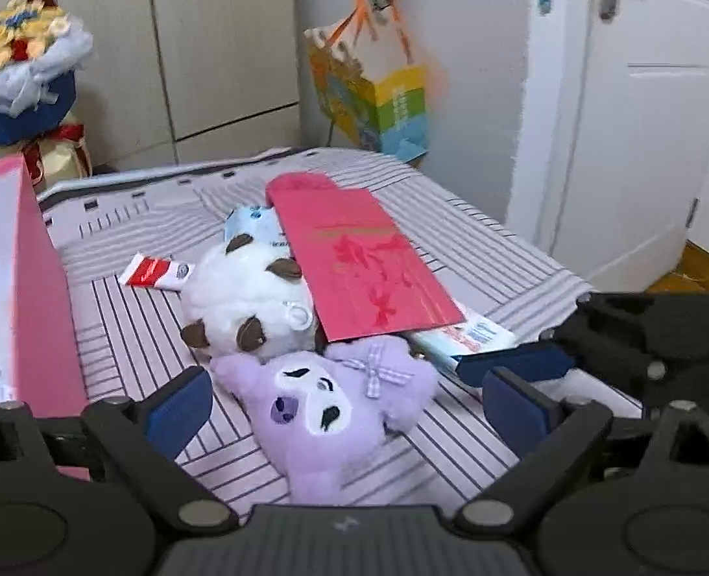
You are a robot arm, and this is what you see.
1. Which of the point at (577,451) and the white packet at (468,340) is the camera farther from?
That's the white packet at (468,340).
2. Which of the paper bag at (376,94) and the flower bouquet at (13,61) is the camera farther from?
That's the paper bag.
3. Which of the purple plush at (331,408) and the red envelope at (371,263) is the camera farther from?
That's the red envelope.
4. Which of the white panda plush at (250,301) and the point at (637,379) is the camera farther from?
That's the white panda plush at (250,301).
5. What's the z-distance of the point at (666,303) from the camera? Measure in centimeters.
17.6 centimeters or so.
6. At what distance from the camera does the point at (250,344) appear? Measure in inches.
I'd say 10.2 inches.
